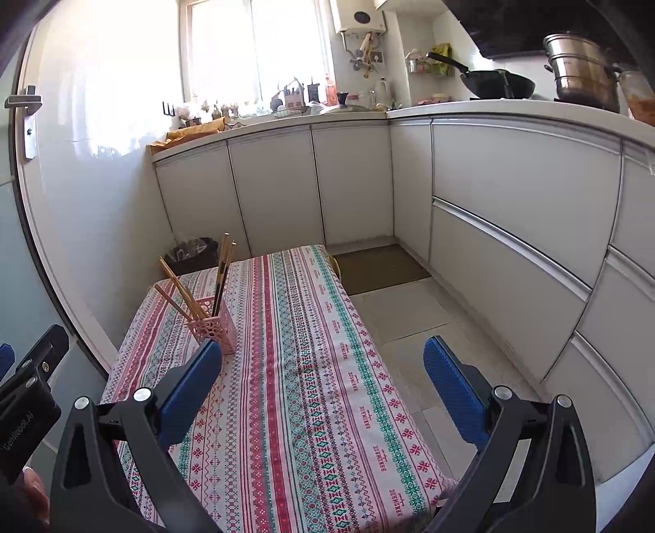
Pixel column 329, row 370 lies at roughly 40.5 cm from the camera.
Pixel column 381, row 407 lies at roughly 32.6 cm from the camera.
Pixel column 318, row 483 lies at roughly 23.4 cm from the camera.
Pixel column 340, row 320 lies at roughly 51.5 cm from the camera.
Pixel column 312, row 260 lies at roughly 74.3 cm from the camera.
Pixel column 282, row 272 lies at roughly 70.7 cm from the camera.
